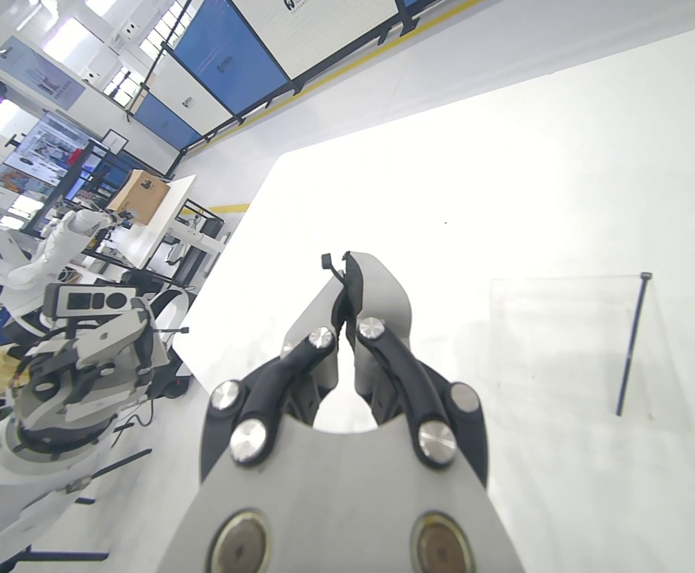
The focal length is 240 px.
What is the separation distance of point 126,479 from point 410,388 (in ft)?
8.73

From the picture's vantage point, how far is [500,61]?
4.203 feet

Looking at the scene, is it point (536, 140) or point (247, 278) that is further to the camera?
point (247, 278)

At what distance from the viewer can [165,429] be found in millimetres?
1620

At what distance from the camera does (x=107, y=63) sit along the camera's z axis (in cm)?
351.5

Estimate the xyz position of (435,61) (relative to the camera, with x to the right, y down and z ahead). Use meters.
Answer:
(0.472, -1.369, 1.594)

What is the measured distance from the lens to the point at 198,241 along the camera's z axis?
194.7cm

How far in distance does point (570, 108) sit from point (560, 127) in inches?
1.07

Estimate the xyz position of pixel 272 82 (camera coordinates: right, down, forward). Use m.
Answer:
(-1.070, -2.175, 2.827)

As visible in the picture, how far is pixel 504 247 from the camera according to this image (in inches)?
10.26

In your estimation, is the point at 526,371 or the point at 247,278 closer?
the point at 526,371

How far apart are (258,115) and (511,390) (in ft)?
13.07

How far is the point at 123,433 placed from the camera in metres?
1.89

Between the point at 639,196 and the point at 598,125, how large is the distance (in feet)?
0.32

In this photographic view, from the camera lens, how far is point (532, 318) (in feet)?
0.72

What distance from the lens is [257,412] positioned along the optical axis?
6.1cm

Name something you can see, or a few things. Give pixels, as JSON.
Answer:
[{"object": "clear sheet", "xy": [543, 326]}, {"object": "black zip tie", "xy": [329, 265]}]

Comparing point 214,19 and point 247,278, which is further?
point 214,19
